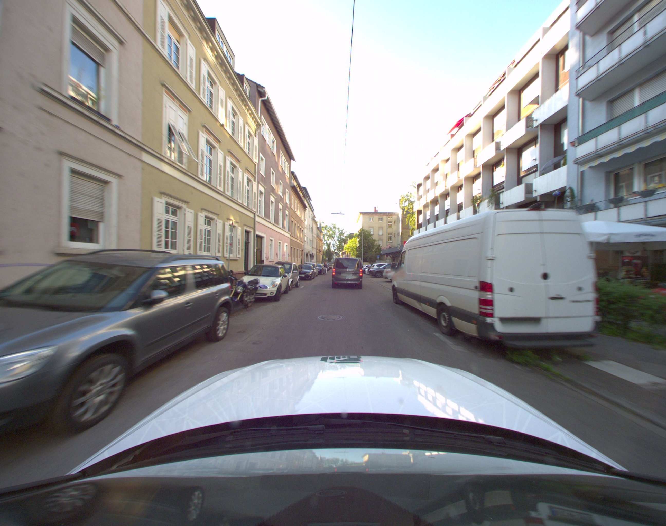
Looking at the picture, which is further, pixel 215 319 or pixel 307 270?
pixel 307 270

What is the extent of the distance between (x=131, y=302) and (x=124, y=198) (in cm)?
608

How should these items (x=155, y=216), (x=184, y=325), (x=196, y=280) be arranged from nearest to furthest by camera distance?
(x=184, y=325), (x=196, y=280), (x=155, y=216)

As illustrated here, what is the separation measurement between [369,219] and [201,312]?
7023 centimetres

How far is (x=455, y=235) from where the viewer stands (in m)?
5.25

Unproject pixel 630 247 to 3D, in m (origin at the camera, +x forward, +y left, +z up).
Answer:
(9.04, -10.63, 0.49)

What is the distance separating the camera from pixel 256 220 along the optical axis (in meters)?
18.2

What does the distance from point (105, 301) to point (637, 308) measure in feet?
28.8

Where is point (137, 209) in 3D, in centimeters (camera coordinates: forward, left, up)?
(758, 608, 157)

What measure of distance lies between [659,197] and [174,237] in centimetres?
1714

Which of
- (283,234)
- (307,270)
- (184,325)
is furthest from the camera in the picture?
(283,234)

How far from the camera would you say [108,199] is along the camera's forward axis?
671cm

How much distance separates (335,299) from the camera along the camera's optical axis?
10.2m

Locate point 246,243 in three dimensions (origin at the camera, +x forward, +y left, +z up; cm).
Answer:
(1713, 628, 121)

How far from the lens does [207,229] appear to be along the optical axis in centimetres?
1197

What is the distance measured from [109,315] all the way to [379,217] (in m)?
67.6

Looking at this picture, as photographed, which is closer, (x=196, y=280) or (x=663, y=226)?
(x=196, y=280)

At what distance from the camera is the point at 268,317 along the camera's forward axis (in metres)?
6.89

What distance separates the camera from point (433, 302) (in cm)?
608

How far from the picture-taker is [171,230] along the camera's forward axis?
9.38m

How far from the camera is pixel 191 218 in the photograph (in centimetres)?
1016

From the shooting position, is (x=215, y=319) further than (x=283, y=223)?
No

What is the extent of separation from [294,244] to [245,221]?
17.1 meters
